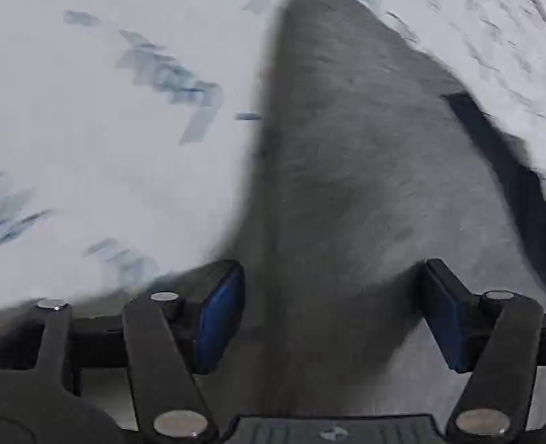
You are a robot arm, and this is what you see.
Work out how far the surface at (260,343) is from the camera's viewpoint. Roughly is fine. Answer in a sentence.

The range from the camera to the surface at (260,343) is 14 centimeters.

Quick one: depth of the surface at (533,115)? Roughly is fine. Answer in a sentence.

The distance between the lens and the surface at (533,115) is 40 centimeters.

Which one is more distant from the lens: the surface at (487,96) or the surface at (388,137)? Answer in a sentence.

Depth comparison of the surface at (487,96) and the surface at (388,137): the farther is the surface at (487,96).

